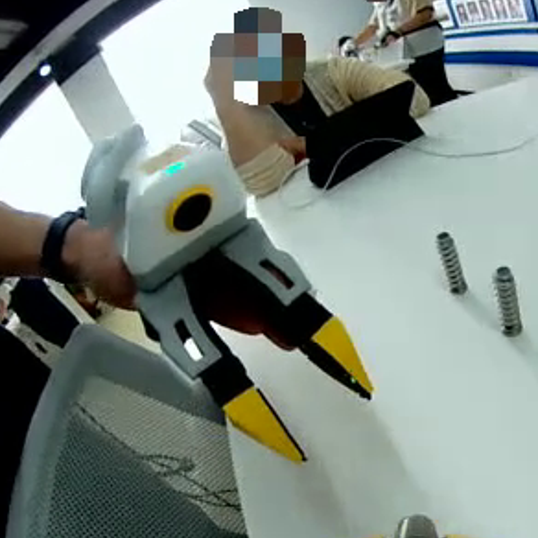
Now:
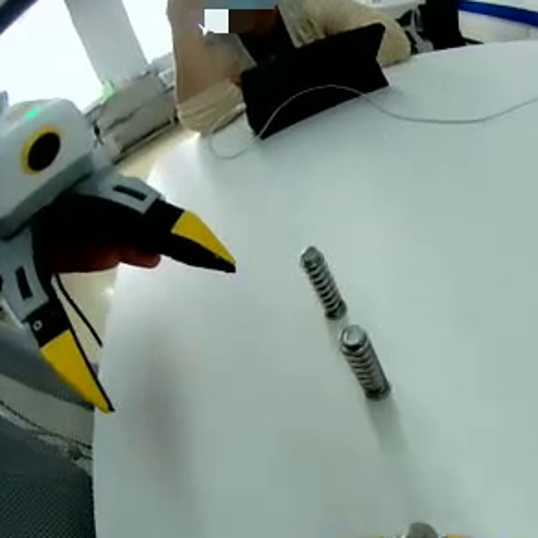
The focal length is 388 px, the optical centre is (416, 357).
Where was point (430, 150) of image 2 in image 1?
[483, 175]
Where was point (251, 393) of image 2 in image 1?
[398, 358]
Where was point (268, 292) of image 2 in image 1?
[387, 289]
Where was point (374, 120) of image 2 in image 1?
[422, 162]
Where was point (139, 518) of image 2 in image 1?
[295, 486]
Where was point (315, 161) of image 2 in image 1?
[388, 197]
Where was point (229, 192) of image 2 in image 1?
[314, 231]
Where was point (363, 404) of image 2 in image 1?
[499, 344]
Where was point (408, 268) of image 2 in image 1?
[500, 254]
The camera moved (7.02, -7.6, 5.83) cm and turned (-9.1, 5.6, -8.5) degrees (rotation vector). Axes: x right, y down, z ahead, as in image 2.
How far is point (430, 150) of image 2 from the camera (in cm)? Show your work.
Same point in image 1: (483, 175)
Lens distortion: too large to triangulate
Depth ≈ 37.5 cm
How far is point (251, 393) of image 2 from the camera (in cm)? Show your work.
Same point in image 1: (398, 358)
Lens distortion: too large to triangulate
Depth ≈ 24.3 cm
